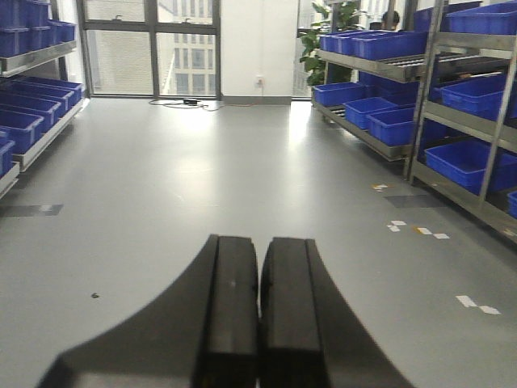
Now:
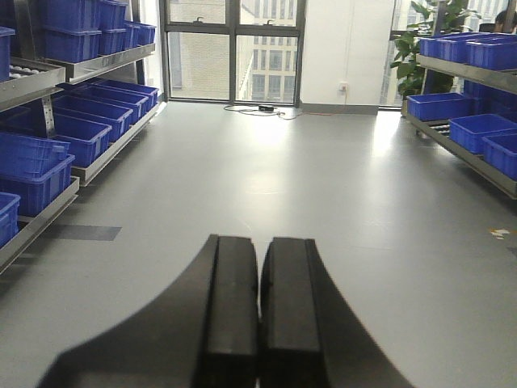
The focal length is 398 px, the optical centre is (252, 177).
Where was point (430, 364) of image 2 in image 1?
hidden
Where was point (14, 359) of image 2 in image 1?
out of view
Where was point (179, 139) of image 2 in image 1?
[106, 134]
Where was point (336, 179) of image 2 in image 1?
[258, 162]
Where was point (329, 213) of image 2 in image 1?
[252, 190]
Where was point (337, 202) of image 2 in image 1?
[259, 181]
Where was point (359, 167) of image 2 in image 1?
[277, 151]
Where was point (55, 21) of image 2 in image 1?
out of view
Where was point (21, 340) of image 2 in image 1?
out of view
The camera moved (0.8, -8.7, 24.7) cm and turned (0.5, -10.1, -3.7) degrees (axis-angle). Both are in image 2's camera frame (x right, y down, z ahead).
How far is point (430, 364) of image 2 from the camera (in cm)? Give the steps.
Same point in image 1: hidden, so can't triangulate
Depth: about 128.9 cm
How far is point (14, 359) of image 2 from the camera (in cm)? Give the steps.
Same point in image 1: out of view, so can't triangulate
Depth: about 122.1 cm
